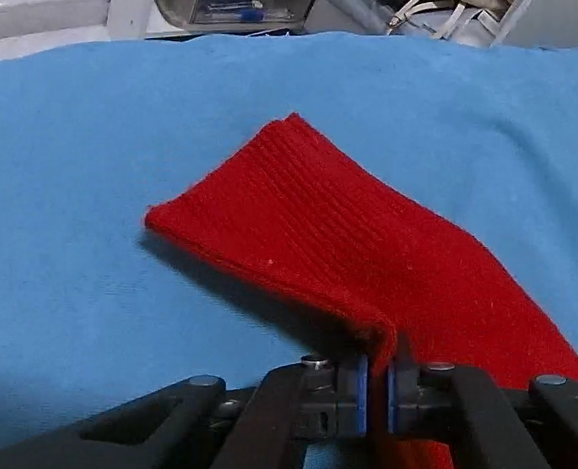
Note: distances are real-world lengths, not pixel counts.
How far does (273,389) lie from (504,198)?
240mm

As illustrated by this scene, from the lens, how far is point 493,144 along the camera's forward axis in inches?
12.64

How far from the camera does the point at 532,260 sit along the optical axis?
10.57 inches

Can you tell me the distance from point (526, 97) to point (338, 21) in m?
0.531

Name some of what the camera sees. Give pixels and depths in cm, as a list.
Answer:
- sleeve (312,228): 19.1 cm

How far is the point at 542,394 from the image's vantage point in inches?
3.40

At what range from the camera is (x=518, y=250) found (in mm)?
269

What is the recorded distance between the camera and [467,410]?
0.278 feet

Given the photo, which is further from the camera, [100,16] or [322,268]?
[100,16]

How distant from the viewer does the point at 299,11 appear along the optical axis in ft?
2.921

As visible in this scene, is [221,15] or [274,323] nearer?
[274,323]

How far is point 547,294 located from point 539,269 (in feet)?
0.052

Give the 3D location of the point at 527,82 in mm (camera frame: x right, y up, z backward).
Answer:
(208, 137, -402)

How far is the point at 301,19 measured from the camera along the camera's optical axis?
90.4cm

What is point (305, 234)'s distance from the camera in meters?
0.191

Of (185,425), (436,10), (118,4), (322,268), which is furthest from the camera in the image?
(118,4)

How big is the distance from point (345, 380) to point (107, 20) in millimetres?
1008

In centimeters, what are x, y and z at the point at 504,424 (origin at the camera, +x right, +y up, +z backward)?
(3.6, -3.3, -7.7)
